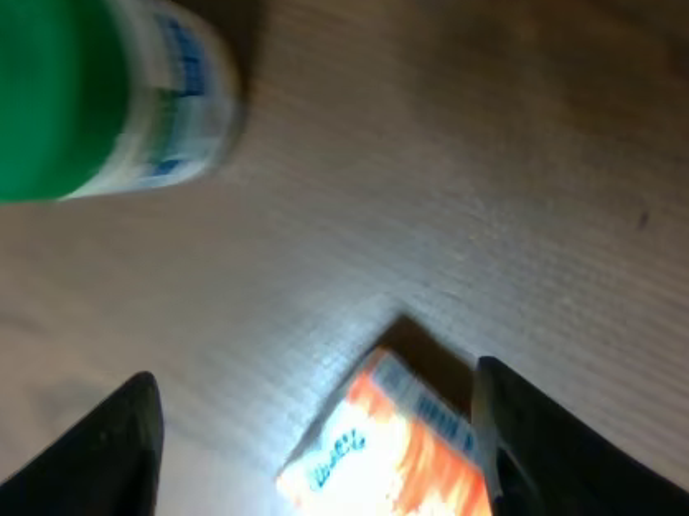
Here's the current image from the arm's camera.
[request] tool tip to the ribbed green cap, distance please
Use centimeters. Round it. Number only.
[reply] 10
